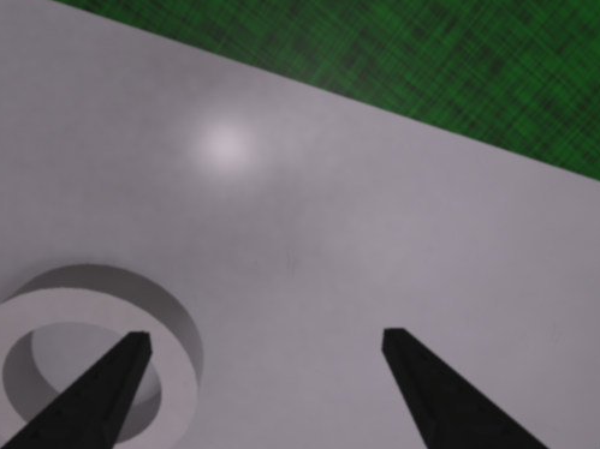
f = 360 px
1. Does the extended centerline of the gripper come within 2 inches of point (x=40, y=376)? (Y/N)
N
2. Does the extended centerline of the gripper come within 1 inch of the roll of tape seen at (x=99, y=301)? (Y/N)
N
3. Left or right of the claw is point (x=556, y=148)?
right
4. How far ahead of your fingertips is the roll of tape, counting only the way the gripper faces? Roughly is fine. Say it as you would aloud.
two inches
